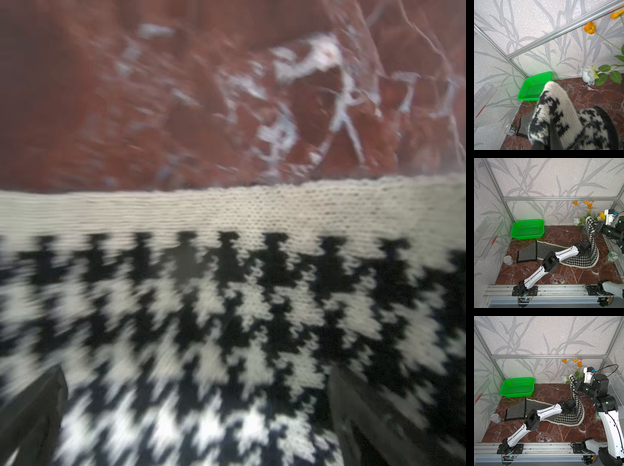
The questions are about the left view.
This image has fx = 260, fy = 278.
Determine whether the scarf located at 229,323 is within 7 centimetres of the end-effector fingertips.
Yes
